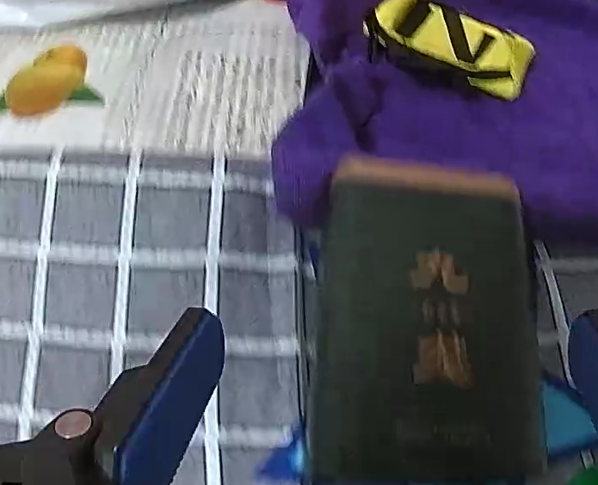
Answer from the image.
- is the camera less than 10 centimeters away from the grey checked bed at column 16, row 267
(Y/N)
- N
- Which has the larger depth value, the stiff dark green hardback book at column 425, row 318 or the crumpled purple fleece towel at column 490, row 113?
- The crumpled purple fleece towel
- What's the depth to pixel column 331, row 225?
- 19.6 centimeters
